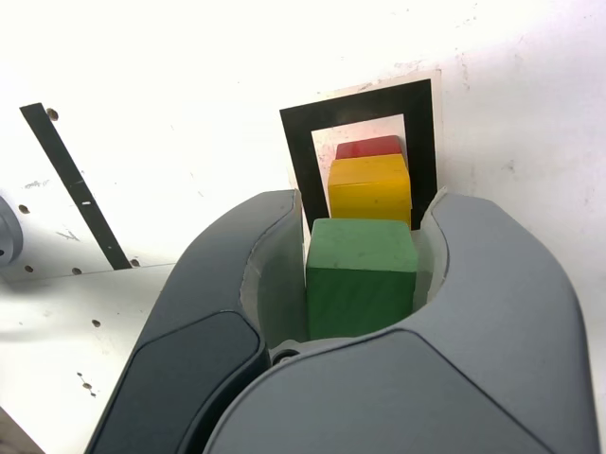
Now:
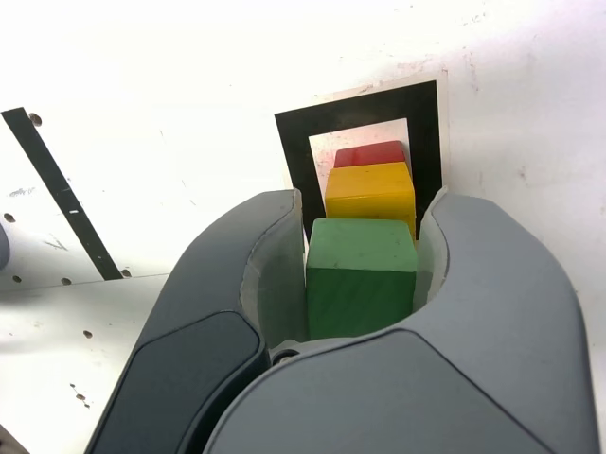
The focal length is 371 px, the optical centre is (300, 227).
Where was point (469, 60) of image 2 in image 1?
[461, 60]
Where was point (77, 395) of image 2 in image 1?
[83, 384]
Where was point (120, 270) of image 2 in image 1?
[129, 259]
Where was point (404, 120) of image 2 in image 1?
[401, 116]
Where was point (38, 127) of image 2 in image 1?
[54, 121]
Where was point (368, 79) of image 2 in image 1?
[367, 78]
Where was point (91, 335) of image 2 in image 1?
[99, 324]
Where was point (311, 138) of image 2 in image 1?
[313, 133]
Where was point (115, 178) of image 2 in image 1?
[126, 170]
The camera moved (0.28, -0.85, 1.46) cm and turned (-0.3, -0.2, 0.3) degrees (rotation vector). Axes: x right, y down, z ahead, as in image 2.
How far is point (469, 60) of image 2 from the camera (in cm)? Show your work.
Same point in image 1: (461, 60)
Lens distortion: small
With the camera's turn undone = (461, 60) rotated by (0.3, 0.2, -0.3) degrees = (462, 57)
Parallax in x = 462 − 469 = -7 px, too small to triangulate
Depth by eye ≈ 20.1 cm
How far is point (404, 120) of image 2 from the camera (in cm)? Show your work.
Same point in image 1: (401, 116)
Lens distortion: small
With the camera's turn undone = (401, 116) rotated by (0.3, 0.2, -0.3) degrees = (402, 113)
Parallax in y = 113 − 120 = -7 px, too small to triangulate
Depth by eye ≈ 22.2 cm
